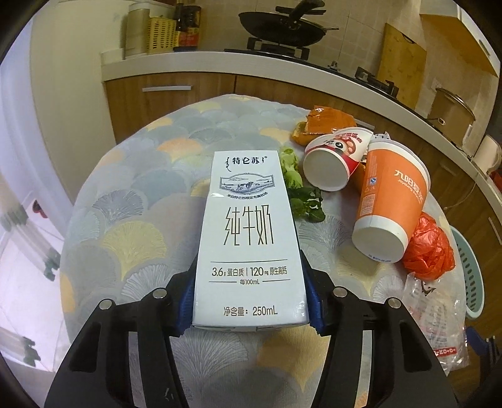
Would a gripper nudging the red-and-white cup straight to the image's closest side edge push it right or left?
right

Poking the red-and-white cup so it moves toward the image's vertical centre line: right or left side?
right

